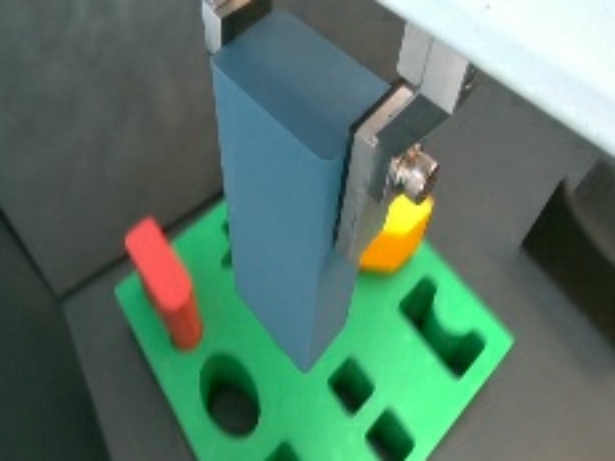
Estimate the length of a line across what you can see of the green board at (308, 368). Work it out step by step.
Actual size ≈ 23.1 cm
Opposite edges: (197, 456), (444, 261)
Size in pixels = √((444 − 197)² + (456 − 261)²) = 315 px
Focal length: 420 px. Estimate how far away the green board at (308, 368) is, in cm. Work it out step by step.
Distance from the camera = focal length × actual size / size in pixels = 420 × 23.1 / 315 = 30.8 cm
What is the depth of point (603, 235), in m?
0.42
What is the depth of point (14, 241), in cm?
37.2
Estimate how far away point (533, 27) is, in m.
0.06
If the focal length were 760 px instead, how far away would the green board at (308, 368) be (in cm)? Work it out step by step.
Distance from the camera = focal length × actual size / size in pixels = 760 × 23.1 / 315 = 55.7 cm
